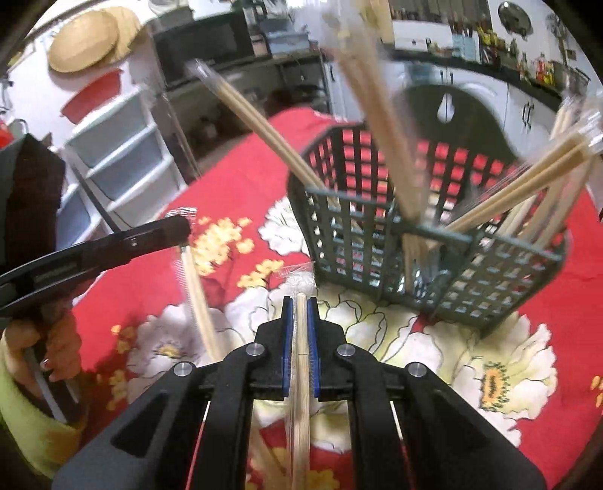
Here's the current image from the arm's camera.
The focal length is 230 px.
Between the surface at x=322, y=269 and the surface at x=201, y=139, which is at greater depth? the surface at x=201, y=139
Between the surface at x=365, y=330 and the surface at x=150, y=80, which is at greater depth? the surface at x=150, y=80
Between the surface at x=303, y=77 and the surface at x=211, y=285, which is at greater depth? the surface at x=303, y=77
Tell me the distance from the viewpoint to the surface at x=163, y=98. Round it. ~24 in
